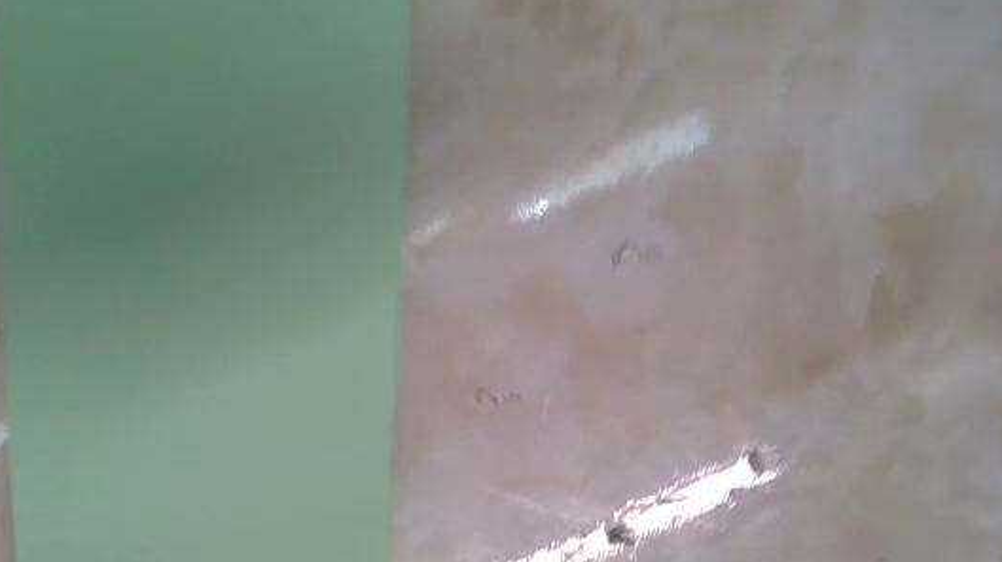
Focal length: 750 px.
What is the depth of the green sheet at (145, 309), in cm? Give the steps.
True span ≈ 10.1 cm
Edge pixels: (4, 309), (396, 309)
Apparent span = 396 − 4 = 392 px
Distance = focal length × true span ÷ apparent span = 750 × 10.1 ÷ 392 = 19.3 cm
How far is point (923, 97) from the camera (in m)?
0.20
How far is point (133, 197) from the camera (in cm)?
18.9
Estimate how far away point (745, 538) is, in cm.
21.7
